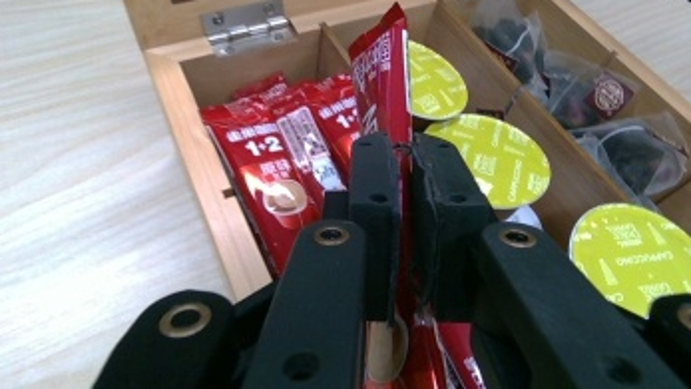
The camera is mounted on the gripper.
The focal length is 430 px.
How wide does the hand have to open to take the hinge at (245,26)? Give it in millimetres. Approx. 18 mm
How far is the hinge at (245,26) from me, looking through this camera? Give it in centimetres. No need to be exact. Approx. 20 cm
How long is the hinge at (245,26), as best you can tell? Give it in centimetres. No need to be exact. Approx. 4 cm
